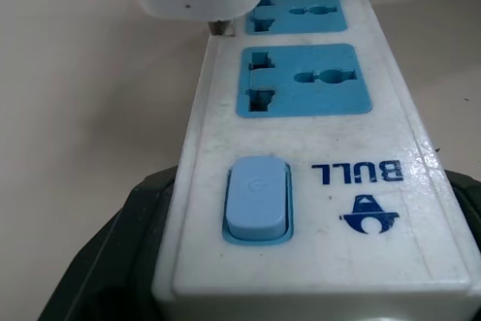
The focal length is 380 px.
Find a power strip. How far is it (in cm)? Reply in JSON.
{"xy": [318, 241], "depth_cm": 6.4}
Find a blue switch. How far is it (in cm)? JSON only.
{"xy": [258, 206], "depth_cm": 6.5}
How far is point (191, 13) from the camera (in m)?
0.070
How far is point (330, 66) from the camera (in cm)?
9.5
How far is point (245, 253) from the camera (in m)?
0.063
